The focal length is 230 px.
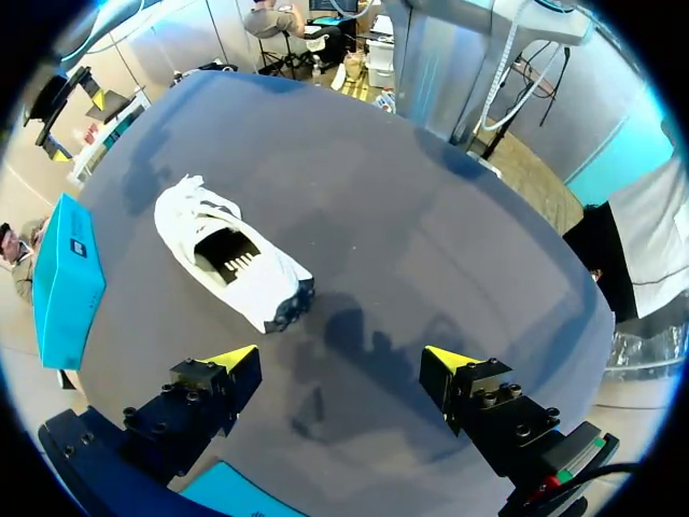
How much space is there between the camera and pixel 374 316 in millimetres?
263

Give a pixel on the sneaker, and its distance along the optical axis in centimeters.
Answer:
[231,253], 24.6 centimeters

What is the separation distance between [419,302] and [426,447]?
0.200m

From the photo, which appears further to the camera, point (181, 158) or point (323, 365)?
point (181, 158)

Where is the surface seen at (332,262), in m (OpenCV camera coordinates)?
(-0.013, -0.002, 0.283)

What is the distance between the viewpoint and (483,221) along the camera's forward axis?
11.71 inches

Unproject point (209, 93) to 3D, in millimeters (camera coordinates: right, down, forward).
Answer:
(-392, -503, 441)

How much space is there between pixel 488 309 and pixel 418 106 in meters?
0.632

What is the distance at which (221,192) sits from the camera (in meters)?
0.322

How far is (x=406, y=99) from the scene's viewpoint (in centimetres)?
58.3

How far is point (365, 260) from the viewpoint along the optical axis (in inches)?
11.15

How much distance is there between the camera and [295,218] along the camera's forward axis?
0.994ft

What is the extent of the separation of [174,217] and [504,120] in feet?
2.309

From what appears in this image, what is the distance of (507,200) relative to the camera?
1.013 feet

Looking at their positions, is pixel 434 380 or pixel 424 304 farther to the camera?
pixel 424 304

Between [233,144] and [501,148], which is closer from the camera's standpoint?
[233,144]

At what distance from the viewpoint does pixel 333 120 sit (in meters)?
0.363

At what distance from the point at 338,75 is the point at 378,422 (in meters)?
2.272
